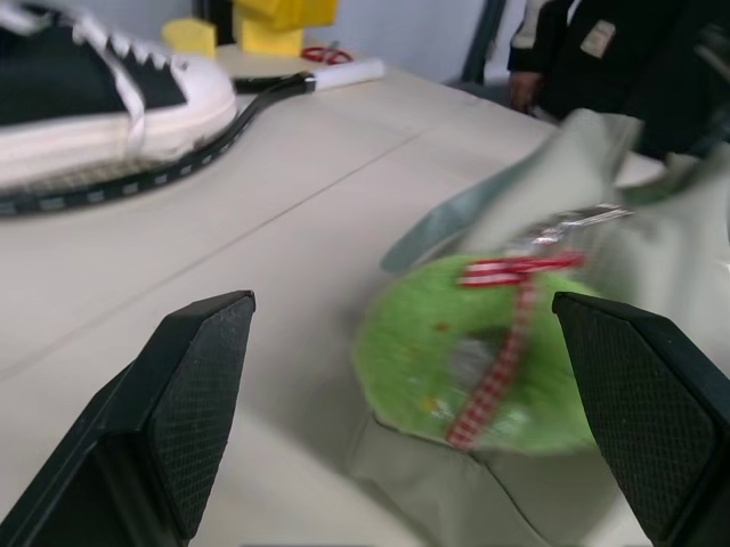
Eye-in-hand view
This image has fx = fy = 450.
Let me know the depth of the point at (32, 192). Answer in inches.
Roughly 13.0in.
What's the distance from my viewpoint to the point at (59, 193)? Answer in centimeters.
Roughly 33.5cm.
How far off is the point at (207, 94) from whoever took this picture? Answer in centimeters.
Roughly 42.6cm.
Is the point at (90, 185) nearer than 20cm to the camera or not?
Nope.
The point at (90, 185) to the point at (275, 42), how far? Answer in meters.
Roughly 0.502m.
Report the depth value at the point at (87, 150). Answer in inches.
Roughly 13.9in.
